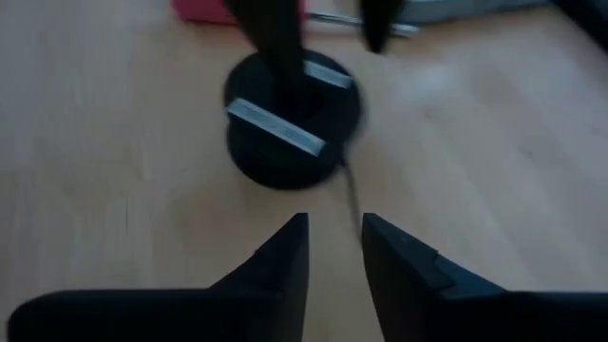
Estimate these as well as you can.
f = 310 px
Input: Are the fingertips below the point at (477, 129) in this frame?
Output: Yes.
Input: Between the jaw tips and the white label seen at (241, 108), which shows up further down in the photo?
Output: In the photo, the jaw tips appear further down.
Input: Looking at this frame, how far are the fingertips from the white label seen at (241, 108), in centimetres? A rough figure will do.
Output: Distance is 7 cm.
